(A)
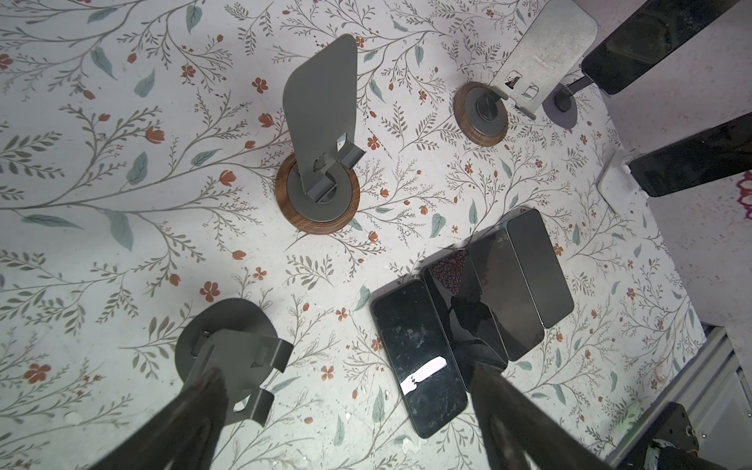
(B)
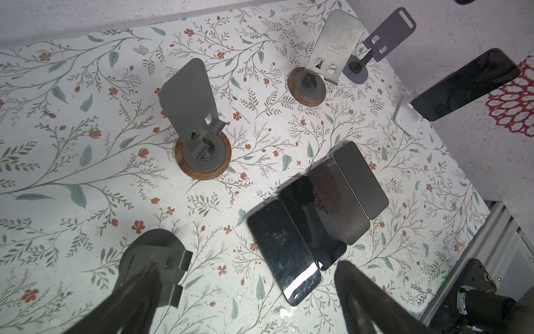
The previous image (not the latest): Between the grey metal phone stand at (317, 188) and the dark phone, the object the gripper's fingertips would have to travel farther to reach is the dark phone.
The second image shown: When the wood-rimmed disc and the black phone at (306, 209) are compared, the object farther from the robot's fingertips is the black phone.
